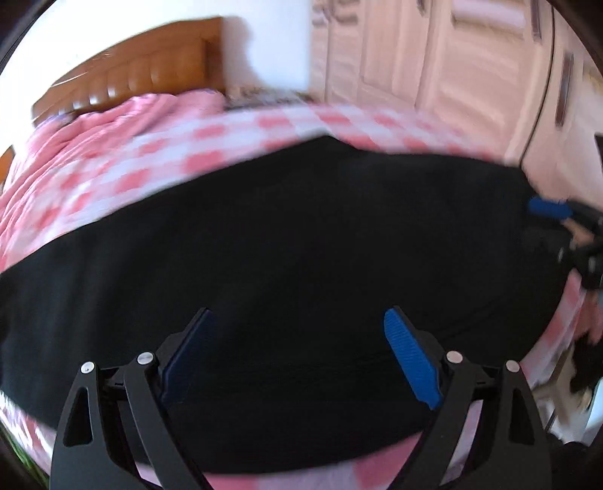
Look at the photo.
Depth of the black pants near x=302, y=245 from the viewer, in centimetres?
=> 17.5 centimeters
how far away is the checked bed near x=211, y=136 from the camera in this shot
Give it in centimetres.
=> 33.2 centimeters
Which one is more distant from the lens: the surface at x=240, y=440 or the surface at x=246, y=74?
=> The surface at x=246, y=74
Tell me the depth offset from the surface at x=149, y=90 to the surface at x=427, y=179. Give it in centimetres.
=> -76.8 centimeters
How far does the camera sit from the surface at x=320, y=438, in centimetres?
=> 9.4 centimeters
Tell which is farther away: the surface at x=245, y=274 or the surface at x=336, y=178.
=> The surface at x=336, y=178
